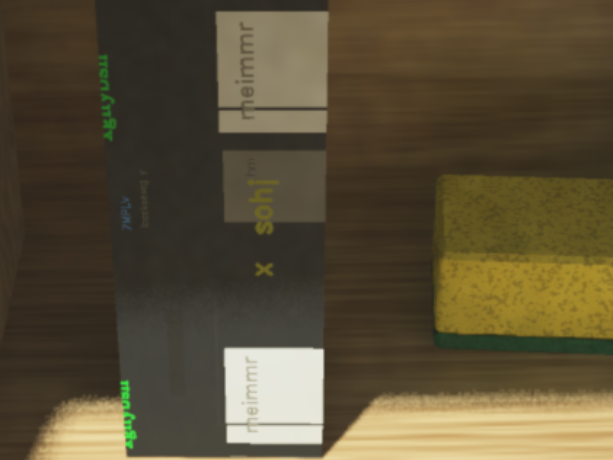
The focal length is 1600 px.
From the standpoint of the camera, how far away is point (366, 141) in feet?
2.042

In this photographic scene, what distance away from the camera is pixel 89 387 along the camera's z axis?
552mm

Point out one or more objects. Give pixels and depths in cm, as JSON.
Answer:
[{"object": "box", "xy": [217, 198], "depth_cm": 46.9}, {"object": "sponge", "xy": [565, 265], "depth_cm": 55.2}]

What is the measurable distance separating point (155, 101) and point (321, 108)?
0.047 meters

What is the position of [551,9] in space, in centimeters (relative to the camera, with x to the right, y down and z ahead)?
(9.0, -8.1, 59.7)

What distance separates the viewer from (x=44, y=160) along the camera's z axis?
0.621 m

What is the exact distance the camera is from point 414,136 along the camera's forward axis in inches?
24.48

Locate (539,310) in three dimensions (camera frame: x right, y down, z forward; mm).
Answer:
(81, 28, 562)

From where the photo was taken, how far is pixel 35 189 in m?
0.628

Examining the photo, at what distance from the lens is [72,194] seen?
630 mm

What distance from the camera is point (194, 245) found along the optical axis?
1.565ft

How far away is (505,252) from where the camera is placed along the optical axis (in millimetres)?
554
